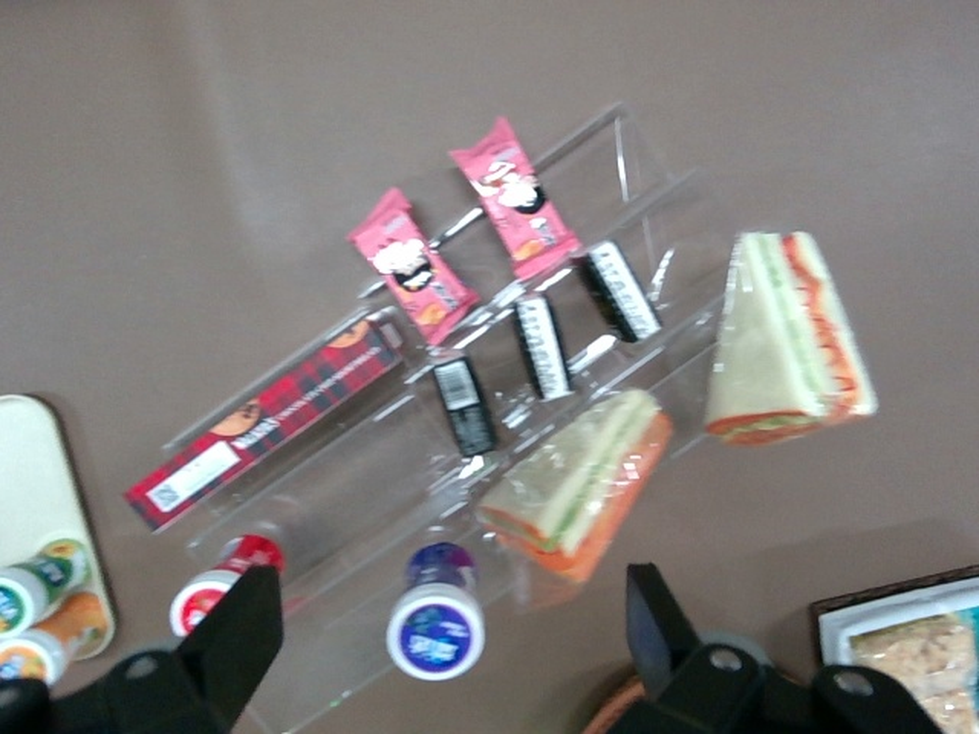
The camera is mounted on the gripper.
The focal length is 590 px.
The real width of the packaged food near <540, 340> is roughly 30 mm.
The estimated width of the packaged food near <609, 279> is 34 mm.
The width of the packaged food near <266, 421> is 46 mm.
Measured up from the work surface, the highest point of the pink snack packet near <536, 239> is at 67 mm.
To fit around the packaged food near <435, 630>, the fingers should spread 53 mm.
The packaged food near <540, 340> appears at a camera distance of 416 mm.
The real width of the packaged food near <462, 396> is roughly 29 mm.
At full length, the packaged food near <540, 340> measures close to 75 mm.
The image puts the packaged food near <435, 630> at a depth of 347 mm.
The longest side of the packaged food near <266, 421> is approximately 237 mm.
